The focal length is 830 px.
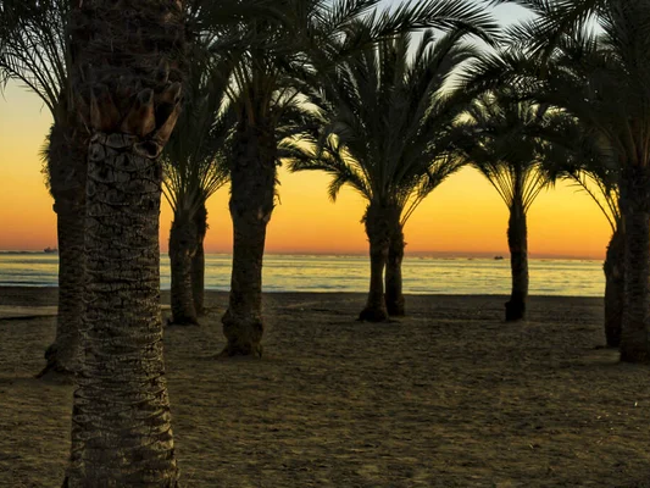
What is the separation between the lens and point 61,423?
8315mm

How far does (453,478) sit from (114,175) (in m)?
3.53

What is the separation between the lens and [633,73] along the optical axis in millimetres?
11967

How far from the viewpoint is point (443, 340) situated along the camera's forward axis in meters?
17.2

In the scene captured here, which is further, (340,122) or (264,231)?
(340,122)

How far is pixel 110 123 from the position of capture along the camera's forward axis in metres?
4.90

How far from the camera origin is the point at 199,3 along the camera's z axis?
8070mm

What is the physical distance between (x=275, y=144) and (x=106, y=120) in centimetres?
855

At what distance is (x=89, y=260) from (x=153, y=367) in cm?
74

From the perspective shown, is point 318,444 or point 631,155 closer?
point 318,444

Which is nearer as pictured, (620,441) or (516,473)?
(516,473)

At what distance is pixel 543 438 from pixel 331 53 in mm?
5771

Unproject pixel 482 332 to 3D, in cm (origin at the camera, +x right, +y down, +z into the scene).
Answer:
(366, 206, 1936)

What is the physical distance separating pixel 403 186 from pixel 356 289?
25.7 meters

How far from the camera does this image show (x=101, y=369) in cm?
488

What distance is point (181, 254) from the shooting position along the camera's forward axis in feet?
64.1

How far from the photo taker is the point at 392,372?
40.7 feet

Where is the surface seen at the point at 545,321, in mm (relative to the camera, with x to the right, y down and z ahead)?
(6108, 2143, 22986)

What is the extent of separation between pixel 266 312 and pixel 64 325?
14.1 metres

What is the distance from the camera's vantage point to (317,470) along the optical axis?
264 inches

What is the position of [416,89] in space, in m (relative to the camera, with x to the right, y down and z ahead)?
(2.17, -3.66, 19.76)

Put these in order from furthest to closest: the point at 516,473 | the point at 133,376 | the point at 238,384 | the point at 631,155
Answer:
the point at 631,155 → the point at 238,384 → the point at 516,473 → the point at 133,376

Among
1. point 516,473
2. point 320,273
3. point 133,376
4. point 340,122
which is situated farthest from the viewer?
point 320,273
